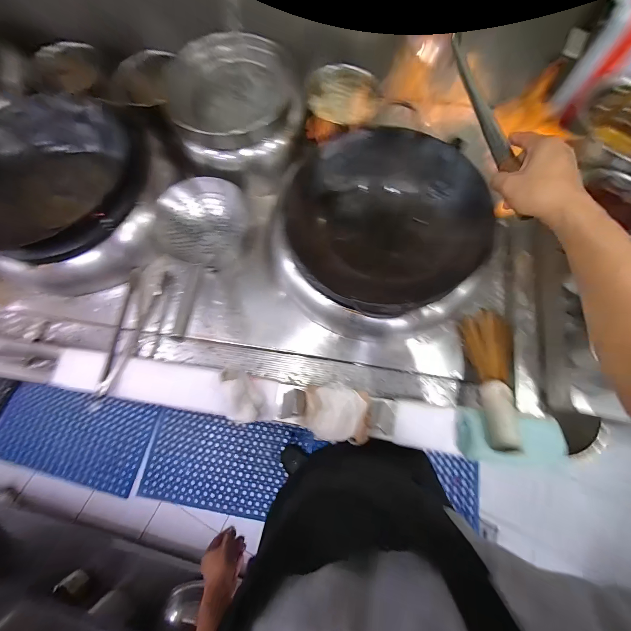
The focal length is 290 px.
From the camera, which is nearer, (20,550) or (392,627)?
(392,627)

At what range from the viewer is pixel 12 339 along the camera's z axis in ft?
2.388

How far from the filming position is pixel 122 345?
69.6cm

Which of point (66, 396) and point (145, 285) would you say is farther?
point (66, 396)

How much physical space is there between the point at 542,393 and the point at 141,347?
37.12 inches

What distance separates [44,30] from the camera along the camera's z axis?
2.916ft

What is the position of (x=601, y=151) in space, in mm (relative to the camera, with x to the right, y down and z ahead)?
(661, -378, 662)

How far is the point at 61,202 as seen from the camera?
0.772 meters

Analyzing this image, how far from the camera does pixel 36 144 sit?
0.714m

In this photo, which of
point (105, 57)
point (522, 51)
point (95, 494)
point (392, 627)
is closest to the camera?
point (392, 627)

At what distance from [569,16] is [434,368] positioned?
3.442 ft

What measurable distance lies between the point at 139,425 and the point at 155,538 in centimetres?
51.8

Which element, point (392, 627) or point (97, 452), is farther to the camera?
point (97, 452)

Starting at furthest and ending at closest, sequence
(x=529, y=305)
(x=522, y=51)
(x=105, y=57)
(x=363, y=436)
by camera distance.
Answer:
(x=105, y=57), (x=522, y=51), (x=529, y=305), (x=363, y=436)

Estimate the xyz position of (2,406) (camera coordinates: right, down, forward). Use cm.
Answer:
(-156.8, 45.5, 143.7)

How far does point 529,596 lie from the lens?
17.0 centimetres

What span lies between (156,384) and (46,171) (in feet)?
2.012

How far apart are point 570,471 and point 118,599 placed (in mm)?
1623

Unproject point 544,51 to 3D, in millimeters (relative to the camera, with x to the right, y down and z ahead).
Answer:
(686, -792, 859)

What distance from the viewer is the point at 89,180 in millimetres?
794

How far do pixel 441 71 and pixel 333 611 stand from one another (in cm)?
86.4

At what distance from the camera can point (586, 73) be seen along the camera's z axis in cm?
66.0

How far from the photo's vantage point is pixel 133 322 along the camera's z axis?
722 millimetres
